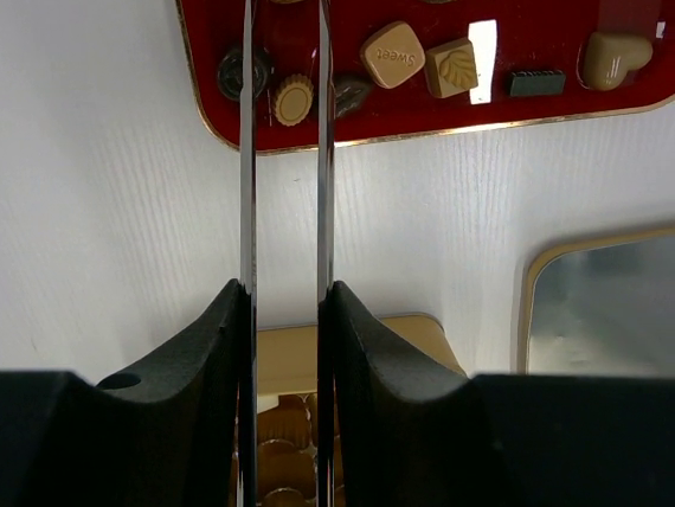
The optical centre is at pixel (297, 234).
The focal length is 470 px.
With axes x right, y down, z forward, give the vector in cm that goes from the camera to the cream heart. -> 14.9, -8.5, 21.7
